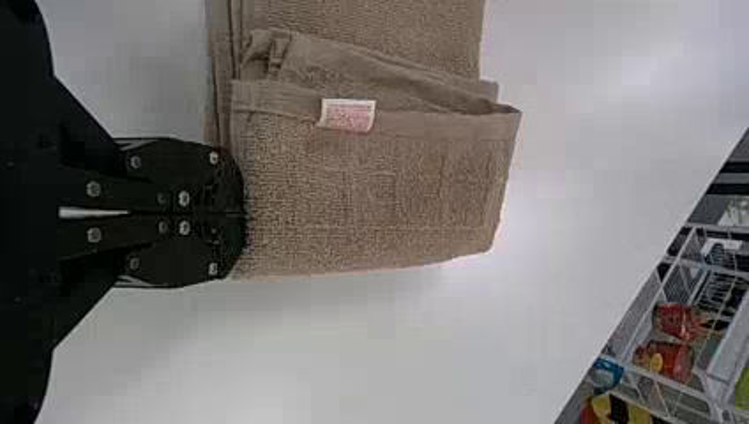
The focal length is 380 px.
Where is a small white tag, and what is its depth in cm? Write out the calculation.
Position in the image: (347, 115)
Endpoints: (323, 113), (374, 117)
Apparent size = sqrt((374 - 323)**2 + (117 - 113)**2) = 51 px
Physical size ~ 2.6 cm
Depth = focal length * physical size / apparent size = 380 * 2.6 / 51 = 19.4 cm
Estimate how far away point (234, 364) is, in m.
0.220
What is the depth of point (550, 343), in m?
0.373
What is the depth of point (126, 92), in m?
0.174
